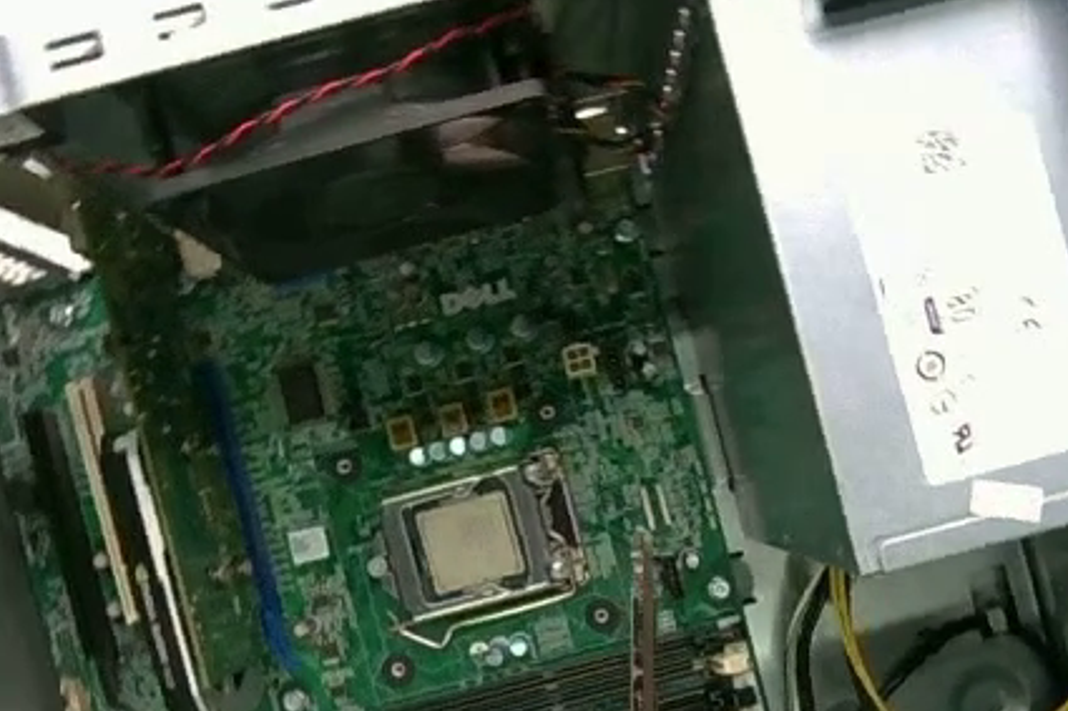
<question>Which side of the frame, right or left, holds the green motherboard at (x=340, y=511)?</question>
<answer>Left</answer>
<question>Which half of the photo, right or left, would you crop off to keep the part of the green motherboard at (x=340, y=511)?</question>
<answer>Right</answer>
